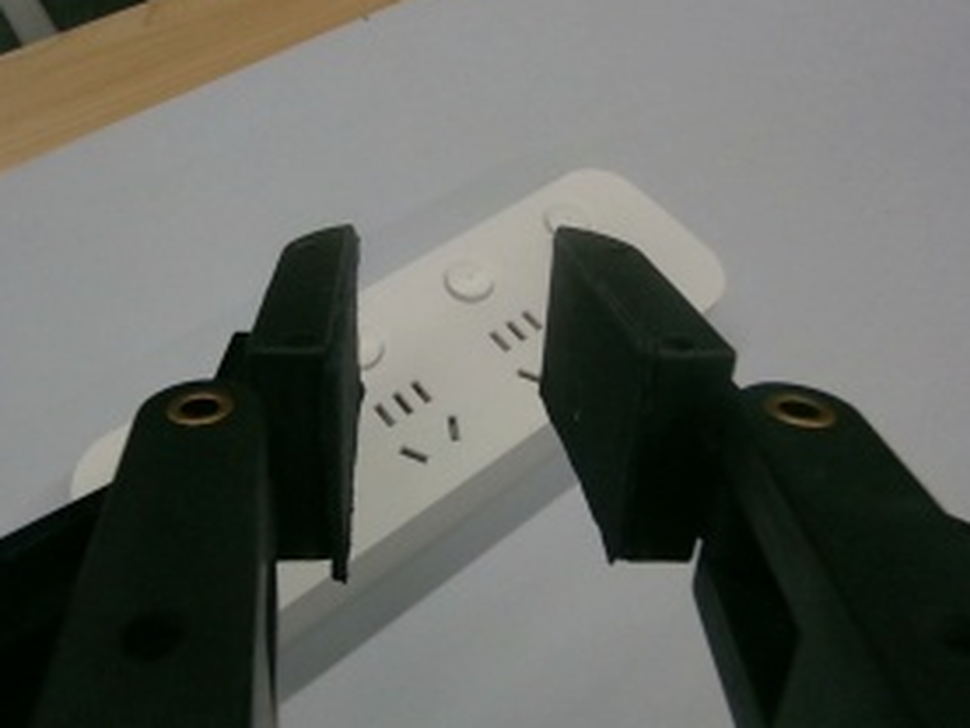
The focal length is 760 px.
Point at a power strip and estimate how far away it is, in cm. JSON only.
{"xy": [453, 428], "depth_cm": 21.3}
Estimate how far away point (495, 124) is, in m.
0.33
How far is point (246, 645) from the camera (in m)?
0.05
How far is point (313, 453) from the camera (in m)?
0.08
